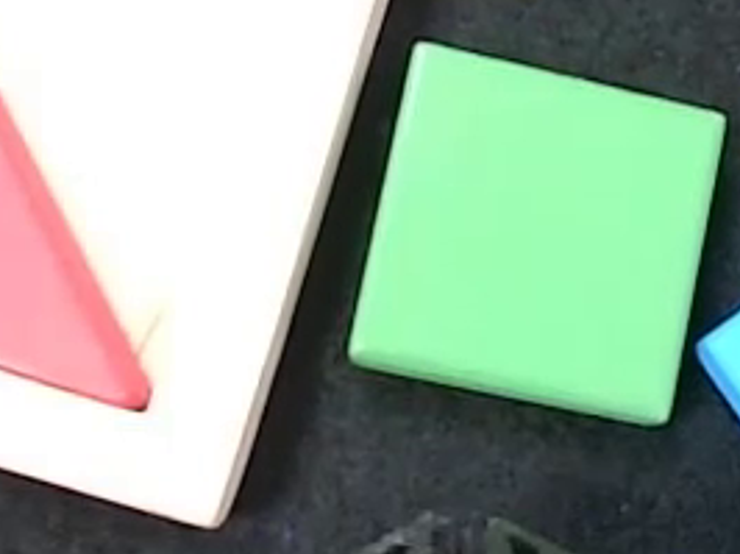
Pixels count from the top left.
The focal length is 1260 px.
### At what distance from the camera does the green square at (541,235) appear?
14.2 cm.

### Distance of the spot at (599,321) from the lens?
14.0 cm.

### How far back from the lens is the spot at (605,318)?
14.0 cm.

